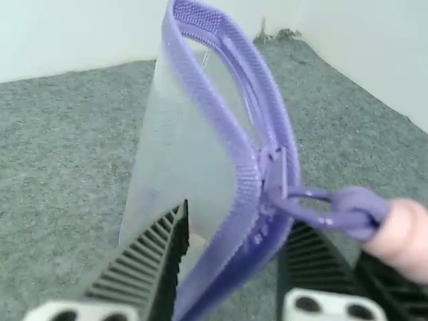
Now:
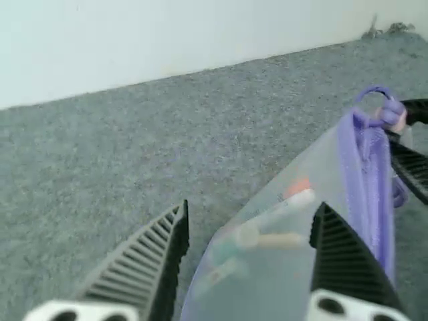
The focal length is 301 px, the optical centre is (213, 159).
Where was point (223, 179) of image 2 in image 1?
[89, 229]
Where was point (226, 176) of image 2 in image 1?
[93, 224]
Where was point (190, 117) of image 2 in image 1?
[43, 138]
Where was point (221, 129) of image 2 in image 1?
[88, 153]
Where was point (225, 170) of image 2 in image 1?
[93, 215]
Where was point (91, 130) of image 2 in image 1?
out of view
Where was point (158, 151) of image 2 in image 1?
out of view
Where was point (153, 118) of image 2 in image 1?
out of view
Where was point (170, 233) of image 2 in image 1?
on the gripper
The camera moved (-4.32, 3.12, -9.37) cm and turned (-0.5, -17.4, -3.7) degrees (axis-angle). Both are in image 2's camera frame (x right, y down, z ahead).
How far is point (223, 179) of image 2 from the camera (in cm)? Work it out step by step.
Same point in image 1: (89, 229)
Lens distortion: small
Without the rotation = (89, 229) rotated by (0.5, 17.4, 3.7) degrees = (183, 216)
Parallax in x = 183 − 223 = -40 px
Pixels from centre = 183 − 213 = -30 px
Depth = (focal length × move right − pixels from centre × move ahead) / parallax = (301 × (-4.32) − (-30) × (-9.37)) / (-40) = (-1300.32 − 281.1) / (-40) = -1581.42 / (-40) = 39.5 cm
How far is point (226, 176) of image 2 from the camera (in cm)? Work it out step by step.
Same point in image 1: (93, 224)
Lens distortion: small
Without the rotation = (93, 224) rotated by (0.5, 17.4, 3.7) degrees = (187, 212)
Parallax in x = 187 − 226 = -39 px
Pixels from centre = 187 − 213 = -26 px
Depth = (focal length × move right − pixels from centre × move ahead) / parallax = (301 × (-4.32) − (-26) × (-9.37)) / (-39) = (-1300.32 − 243.62) / (-39) = -1543.94 / (-39) = 39.6 cm
